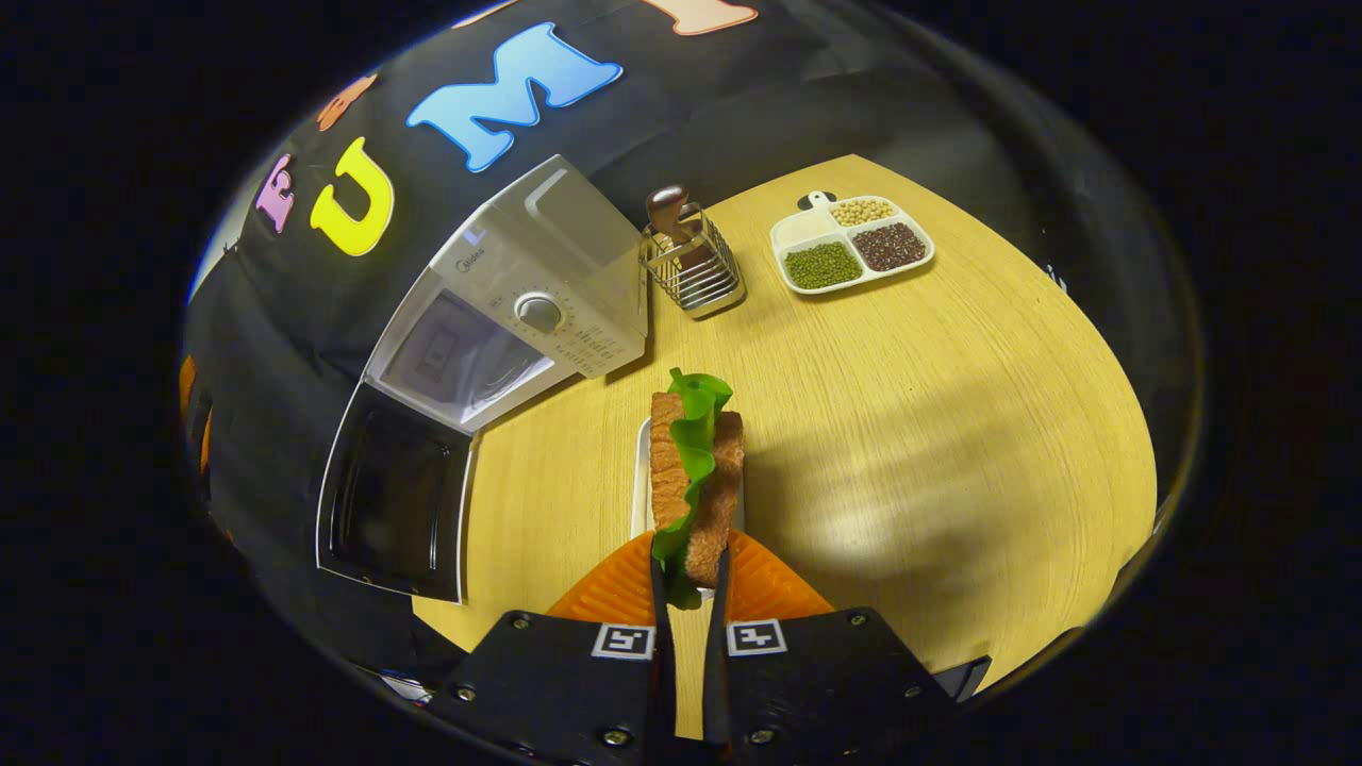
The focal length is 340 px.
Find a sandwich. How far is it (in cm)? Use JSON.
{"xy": [697, 432], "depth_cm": 11.2}
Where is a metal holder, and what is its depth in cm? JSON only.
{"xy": [707, 285], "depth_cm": 32.2}
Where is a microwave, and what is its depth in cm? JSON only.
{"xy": [522, 310], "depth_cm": 27.4}
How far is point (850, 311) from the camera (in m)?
0.258
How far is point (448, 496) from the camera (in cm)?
42.9
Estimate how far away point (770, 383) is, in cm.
27.0
